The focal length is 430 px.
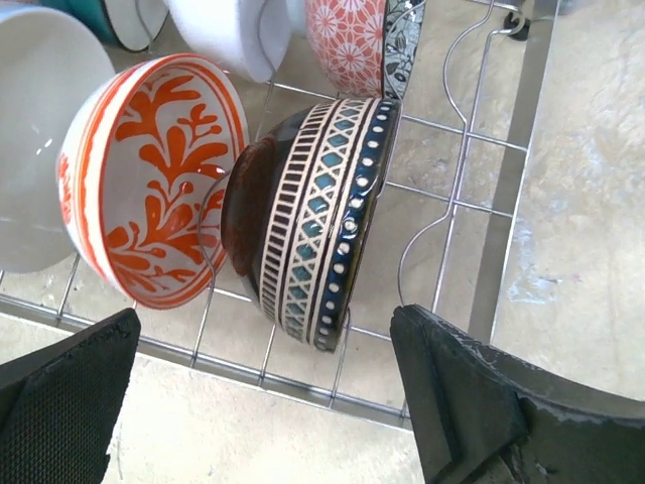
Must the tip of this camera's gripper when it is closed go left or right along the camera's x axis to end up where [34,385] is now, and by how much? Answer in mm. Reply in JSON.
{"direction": "left", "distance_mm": 42}

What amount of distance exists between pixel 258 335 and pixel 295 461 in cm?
8.0

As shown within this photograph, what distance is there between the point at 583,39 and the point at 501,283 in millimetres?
185

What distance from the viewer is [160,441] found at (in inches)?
10.24

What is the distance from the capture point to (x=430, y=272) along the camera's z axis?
0.286 metres

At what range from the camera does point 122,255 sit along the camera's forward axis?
0.208 metres

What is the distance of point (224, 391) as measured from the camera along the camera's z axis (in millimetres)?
267

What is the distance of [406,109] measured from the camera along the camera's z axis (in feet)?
0.989

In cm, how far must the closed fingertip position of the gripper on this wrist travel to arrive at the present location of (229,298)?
13.6

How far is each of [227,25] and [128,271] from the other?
4.75 inches

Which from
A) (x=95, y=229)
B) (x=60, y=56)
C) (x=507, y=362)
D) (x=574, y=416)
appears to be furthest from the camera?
(x=60, y=56)

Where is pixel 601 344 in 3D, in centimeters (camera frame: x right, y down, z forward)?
(17.8, 6.5, 28.6)

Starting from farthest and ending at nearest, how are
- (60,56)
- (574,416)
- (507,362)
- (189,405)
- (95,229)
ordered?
(189,405) → (60,56) → (95,229) → (507,362) → (574,416)

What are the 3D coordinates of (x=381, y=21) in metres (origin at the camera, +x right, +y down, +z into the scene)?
(0.023, -0.087, 0.173)

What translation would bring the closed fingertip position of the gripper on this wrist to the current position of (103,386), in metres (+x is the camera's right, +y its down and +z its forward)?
(-0.044, 0.014, -0.030)

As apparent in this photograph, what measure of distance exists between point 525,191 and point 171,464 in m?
0.288

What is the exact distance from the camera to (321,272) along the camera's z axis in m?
0.151

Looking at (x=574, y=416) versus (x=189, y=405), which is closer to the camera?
(x=574, y=416)

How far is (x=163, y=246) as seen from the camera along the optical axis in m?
0.230

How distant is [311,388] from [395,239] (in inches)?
4.32

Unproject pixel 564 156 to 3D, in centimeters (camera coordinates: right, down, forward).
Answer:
(16.4, -5.8, 30.3)

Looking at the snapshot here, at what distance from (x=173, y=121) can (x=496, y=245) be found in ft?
0.702

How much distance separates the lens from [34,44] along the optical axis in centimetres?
17.3

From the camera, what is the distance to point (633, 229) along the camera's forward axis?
298mm

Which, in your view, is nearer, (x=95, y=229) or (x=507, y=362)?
(x=507, y=362)

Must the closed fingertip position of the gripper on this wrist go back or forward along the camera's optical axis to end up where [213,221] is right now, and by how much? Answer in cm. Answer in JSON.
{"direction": "forward", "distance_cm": 9.4}

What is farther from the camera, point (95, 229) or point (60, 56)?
point (60, 56)
